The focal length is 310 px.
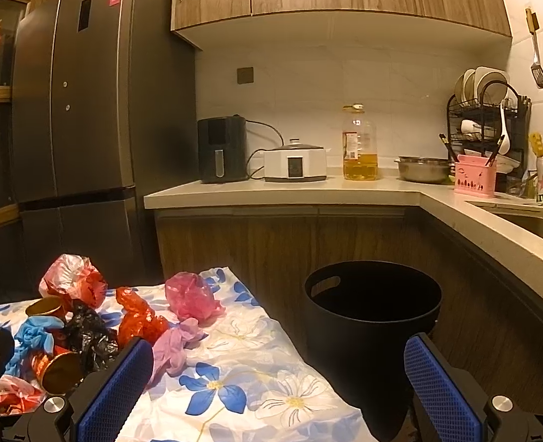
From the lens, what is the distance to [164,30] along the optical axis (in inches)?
43.90

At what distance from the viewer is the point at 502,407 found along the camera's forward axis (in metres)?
0.055

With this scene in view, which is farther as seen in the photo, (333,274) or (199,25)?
(199,25)

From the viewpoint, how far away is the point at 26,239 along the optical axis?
3.680 feet

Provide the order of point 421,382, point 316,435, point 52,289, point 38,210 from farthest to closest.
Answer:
point 38,210, point 52,289, point 316,435, point 421,382

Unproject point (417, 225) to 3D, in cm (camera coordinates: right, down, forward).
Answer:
(49.2, 0.8, 95.7)

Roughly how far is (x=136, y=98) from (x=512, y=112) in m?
1.468

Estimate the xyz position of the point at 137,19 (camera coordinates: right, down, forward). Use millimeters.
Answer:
(-508, -786, 909)

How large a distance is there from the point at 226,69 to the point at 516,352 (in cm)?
164.2

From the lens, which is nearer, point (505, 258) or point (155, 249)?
point (505, 258)

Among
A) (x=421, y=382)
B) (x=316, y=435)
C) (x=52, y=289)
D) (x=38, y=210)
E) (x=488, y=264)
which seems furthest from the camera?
(x=38, y=210)

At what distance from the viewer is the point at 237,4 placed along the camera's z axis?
1.063 meters

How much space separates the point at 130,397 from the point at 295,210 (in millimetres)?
946

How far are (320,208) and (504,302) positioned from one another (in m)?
0.665

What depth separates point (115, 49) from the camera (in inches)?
33.41

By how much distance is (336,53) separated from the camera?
1371 millimetres

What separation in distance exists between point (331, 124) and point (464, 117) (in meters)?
0.671

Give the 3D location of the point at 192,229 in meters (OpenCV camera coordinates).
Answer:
(-0.285, 0.029, 1.094)

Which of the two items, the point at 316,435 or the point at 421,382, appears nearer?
the point at 421,382

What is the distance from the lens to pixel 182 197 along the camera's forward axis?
1.058 metres

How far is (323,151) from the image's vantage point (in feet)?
4.135

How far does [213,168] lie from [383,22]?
1.005 m

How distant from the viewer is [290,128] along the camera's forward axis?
149.1 centimetres
